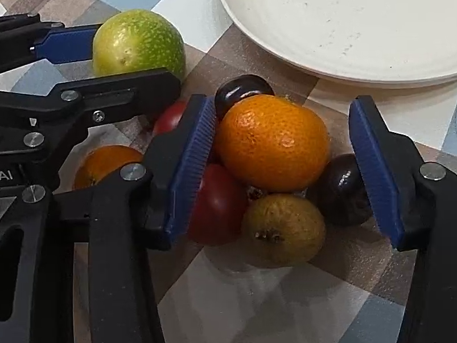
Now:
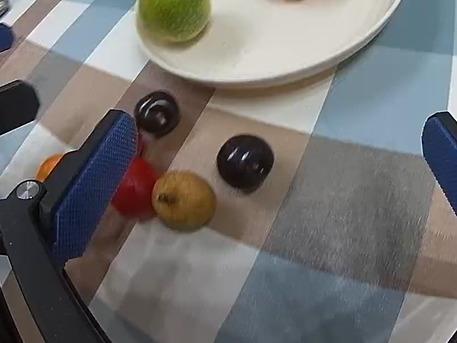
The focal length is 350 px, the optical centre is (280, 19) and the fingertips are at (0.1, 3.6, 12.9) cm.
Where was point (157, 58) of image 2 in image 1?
[245, 29]
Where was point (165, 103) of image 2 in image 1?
[258, 93]
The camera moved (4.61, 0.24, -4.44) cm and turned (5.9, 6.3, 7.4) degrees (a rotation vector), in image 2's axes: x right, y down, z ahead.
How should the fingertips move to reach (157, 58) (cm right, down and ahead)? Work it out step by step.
Match in image 1: (245, 29)
Lens distortion: too large to triangulate
Estimated depth ≈ 20.9 cm
Right of the camera ≈ -7.7 cm
Down from the camera ≈ 2.4 cm
Offset = (right, down, depth) − fingertips = (-7.7, 2.4, 20.9) − (0.1, 3.6, 12.9) = (-7.8, -1.2, 8.0) cm
Would closing now pinch that exact spot? no
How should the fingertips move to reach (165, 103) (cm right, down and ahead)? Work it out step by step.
Match in image 1: (258, 93)
Lens distortion: too large to triangulate
Estimated depth ≈ 19.2 cm
Right of the camera ≈ -6.7 cm
Down from the camera ≈ 4.9 cm
Offset = (right, down, depth) − fingertips = (-6.7, 4.9, 19.2) − (0.1, 3.6, 12.9) = (-6.8, 1.3, 6.3) cm
Would closing now pinch that exact spot? no
